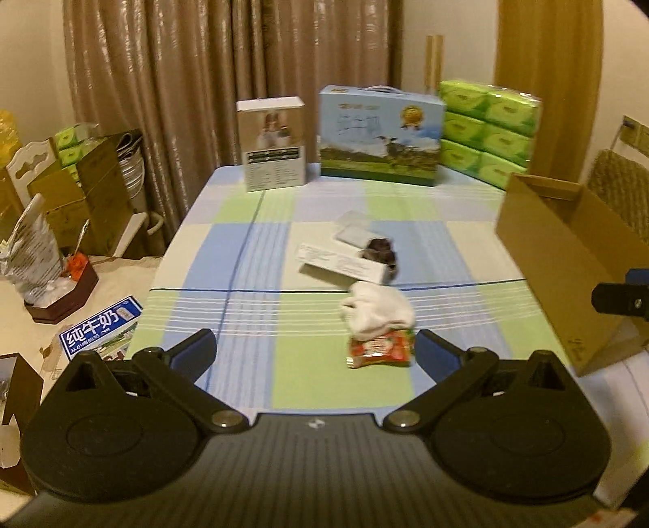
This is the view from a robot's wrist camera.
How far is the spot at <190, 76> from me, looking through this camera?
I'd say 1.211 metres.

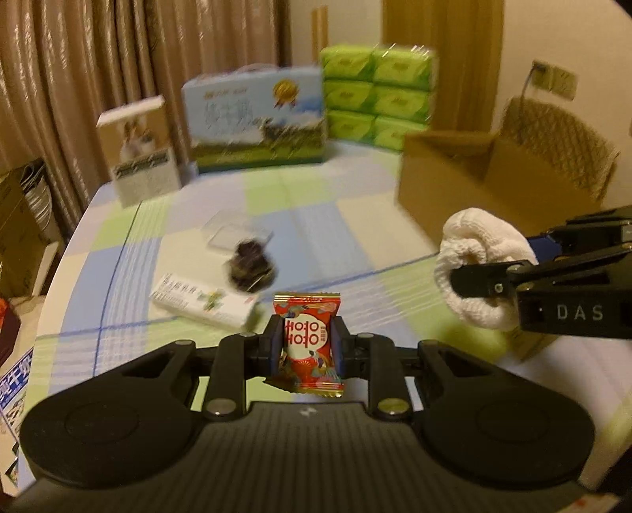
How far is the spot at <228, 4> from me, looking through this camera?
I'd say 0.969 metres.

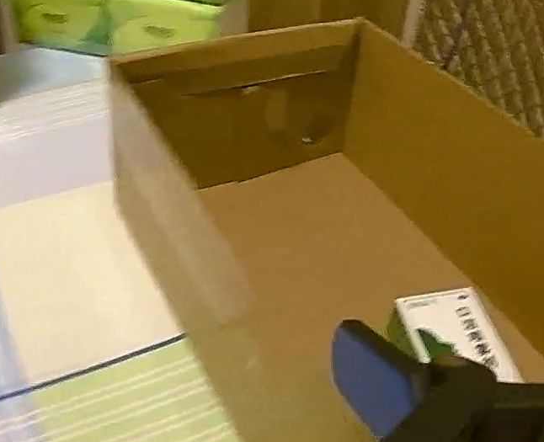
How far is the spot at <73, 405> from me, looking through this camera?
I'd say 0.340 metres.

